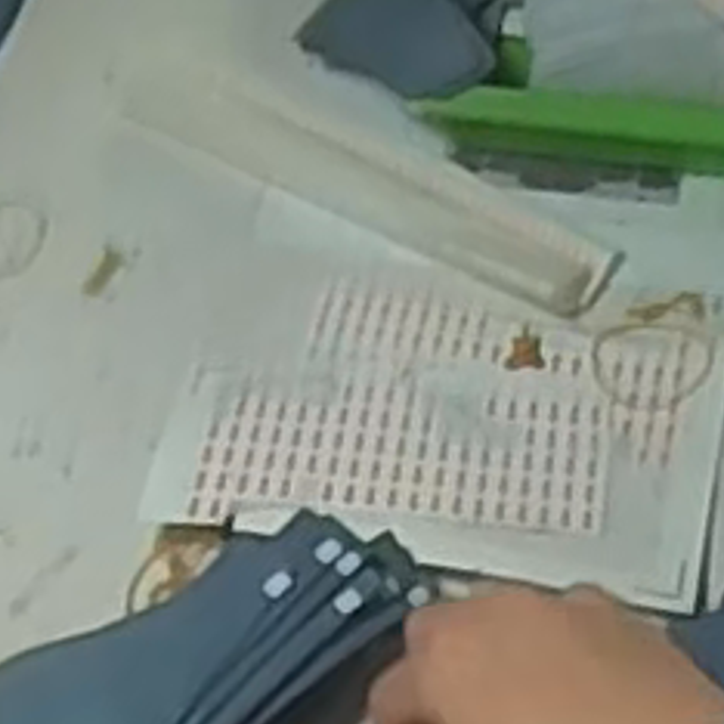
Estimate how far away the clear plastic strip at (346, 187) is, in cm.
68.3
